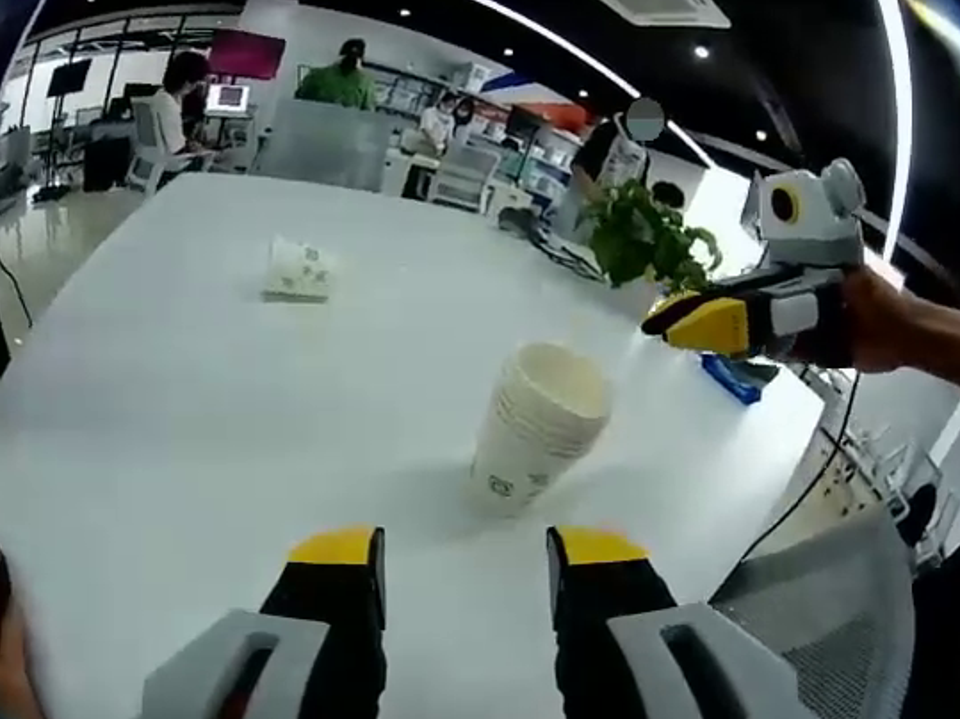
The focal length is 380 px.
> Suppose the cup seen at (549,412) doesn't move. Would the potted plant seen at (640,237) have to travel farther from the camera or closer to the camera to reach it?
closer
> Is the cup seen at (549,412) down or up from the potted plant seen at (640,237), going by the image?
down
> is the cup seen at (549,412) narrow enough for a gripper opening of 91 mm?
yes
> Centring the potted plant seen at (640,237) horizontally in the frame: does it need to travel right or left?
left
